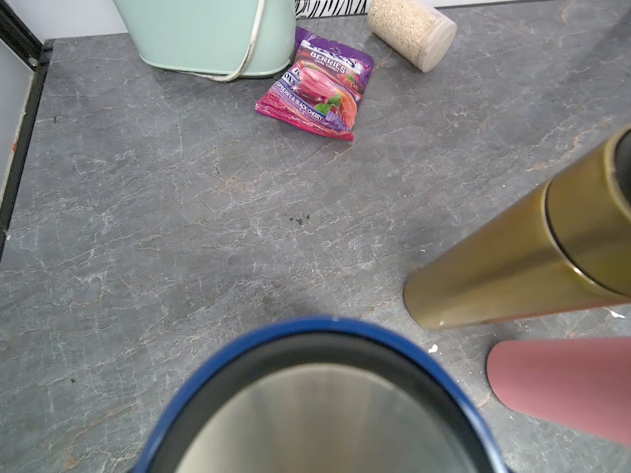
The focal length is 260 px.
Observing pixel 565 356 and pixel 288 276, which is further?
pixel 288 276

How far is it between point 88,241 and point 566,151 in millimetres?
645

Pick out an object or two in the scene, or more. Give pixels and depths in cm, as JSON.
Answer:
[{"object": "berry candy bag", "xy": [316, 89], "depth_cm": 35.0}, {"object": "grain jar", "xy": [410, 32], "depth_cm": 38.8}, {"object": "gold thermos", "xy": [533, 254], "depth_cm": 13.0}]

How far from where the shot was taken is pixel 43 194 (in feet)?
1.094

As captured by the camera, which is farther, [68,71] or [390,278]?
[68,71]

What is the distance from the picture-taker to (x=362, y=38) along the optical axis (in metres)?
0.448

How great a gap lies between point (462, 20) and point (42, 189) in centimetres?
69.1

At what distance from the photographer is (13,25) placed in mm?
408

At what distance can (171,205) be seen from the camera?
0.333 m

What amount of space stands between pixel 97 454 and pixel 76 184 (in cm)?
28.9

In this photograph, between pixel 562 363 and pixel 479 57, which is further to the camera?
pixel 479 57

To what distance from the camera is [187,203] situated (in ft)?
1.097

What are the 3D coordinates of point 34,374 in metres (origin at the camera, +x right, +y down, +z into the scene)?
(-0.285, 0.131, 0.266)

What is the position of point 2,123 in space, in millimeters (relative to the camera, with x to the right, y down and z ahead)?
(-468, -159, 398)

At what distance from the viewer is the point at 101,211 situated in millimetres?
328

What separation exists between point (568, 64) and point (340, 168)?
43.6 centimetres

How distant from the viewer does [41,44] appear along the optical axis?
0.449 meters

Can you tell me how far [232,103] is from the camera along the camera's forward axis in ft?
1.281
